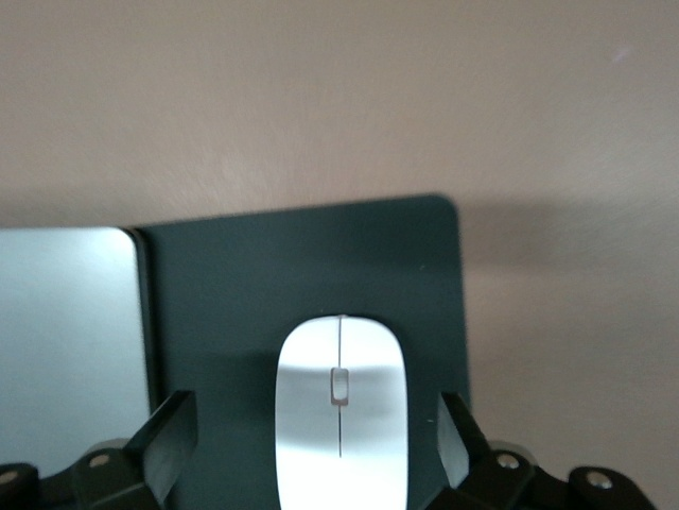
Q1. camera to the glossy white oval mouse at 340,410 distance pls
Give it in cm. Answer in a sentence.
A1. It's about 18.2 cm away.

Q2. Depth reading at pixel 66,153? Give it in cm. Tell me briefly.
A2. About 19.1 cm from the camera.

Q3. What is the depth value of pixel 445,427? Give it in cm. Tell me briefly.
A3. 14.0 cm, roughly.

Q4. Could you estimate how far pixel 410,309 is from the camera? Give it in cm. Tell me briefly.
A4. 18.9 cm or so.

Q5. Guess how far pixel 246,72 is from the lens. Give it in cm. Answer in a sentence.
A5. It's roughly 18.3 cm from the lens.

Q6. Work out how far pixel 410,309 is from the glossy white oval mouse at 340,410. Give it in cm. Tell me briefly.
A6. Roughly 5.5 cm.

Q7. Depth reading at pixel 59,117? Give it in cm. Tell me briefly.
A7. About 18.9 cm from the camera.

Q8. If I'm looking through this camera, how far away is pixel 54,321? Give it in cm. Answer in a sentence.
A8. The camera is 18.6 cm from pixel 54,321.

